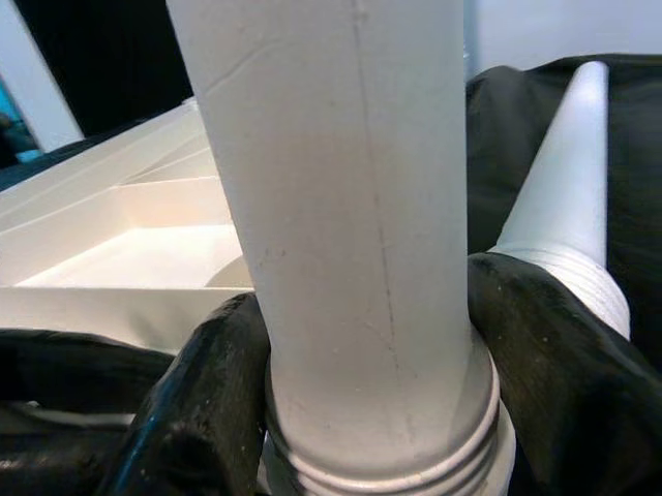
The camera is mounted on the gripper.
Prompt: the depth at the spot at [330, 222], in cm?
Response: 6.0 centimetres

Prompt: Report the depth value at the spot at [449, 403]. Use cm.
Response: 7.1 centimetres

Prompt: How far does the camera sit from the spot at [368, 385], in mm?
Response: 69 millimetres

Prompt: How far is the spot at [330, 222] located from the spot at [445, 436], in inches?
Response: 1.7 inches

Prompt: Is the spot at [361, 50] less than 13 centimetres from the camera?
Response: yep

